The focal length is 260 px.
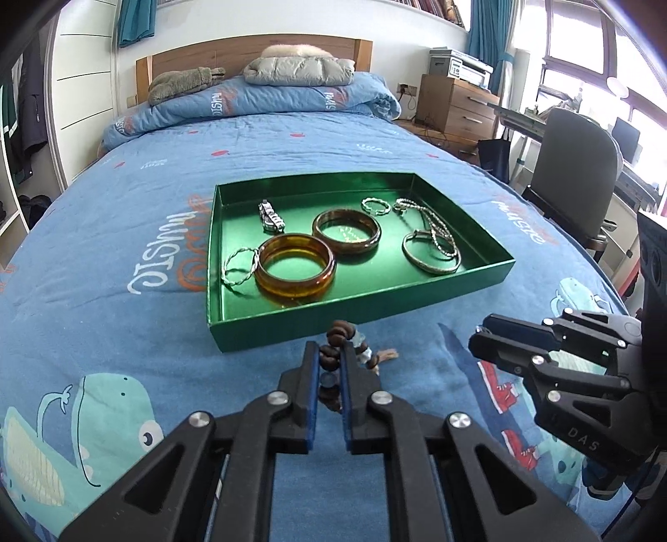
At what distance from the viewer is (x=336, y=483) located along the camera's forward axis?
0.388 feet

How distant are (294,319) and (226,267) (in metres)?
0.099

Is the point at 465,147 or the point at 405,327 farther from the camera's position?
the point at 465,147

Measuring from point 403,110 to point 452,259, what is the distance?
6.181 ft

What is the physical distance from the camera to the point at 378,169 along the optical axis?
0.477 meters

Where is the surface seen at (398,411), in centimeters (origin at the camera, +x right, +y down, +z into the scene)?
(2.2, 4.2, 7.2)

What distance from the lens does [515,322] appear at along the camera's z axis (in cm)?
13.4

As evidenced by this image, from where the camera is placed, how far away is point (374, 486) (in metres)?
0.117

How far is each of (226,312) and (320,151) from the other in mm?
463

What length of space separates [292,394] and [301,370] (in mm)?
14

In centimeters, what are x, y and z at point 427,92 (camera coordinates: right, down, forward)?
(72.3, -139.2, 140.9)

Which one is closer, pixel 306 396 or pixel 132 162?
pixel 306 396

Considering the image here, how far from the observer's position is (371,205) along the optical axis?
333 millimetres

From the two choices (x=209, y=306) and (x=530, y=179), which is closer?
(x=209, y=306)

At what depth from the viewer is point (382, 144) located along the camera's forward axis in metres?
0.655

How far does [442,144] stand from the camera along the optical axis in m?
1.429

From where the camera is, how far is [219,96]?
2.878 ft

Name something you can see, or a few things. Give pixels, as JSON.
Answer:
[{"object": "beaded bracelet", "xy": [339, 333]}]
